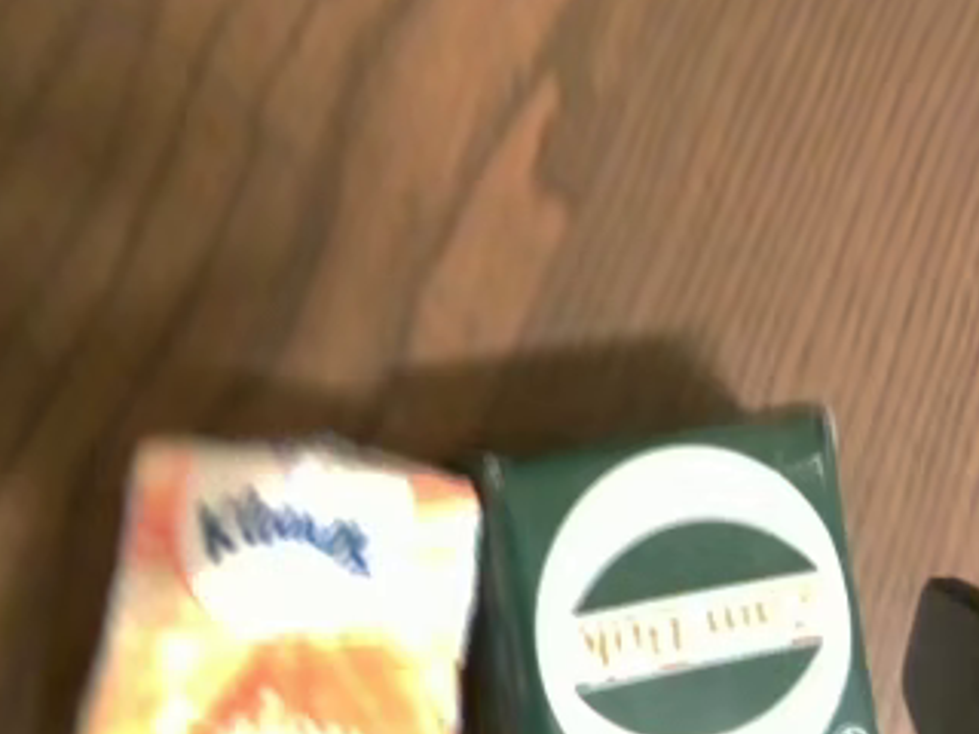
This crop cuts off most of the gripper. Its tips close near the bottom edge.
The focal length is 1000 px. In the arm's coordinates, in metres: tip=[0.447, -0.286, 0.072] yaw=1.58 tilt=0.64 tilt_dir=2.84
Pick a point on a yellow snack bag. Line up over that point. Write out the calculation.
Yellow snack bag: pixel (270, 726)
Where the gripper would land: (294, 635)
Offset right in the image ~ -0.003 m
Offset up in the image ~ -0.012 m
Image right, in the arm's axes = (cos(yaw), sin(yaw)) = (cos(1.58), sin(1.58)) = (-0.009, 1.000)
Image up, in the arm's axes = (-sin(yaw), cos(yaw)) = (-1.000, -0.009)
Move = offset right * image right + offset up * image up = -0.003 * (-0.009, 1.000) + (-0.012) * (-1.000, -0.009) = (0.012, -0.003) m
Goal = tip + move = (0.447, -0.286) + (0.012, -0.003) = (0.459, -0.289) m
Length of the move = sqrt(0.012**2 + (-0.003)**2) = 0.012 m
Lined up before the move (within 0.02 m)? 0.012 < 0.02, so yes
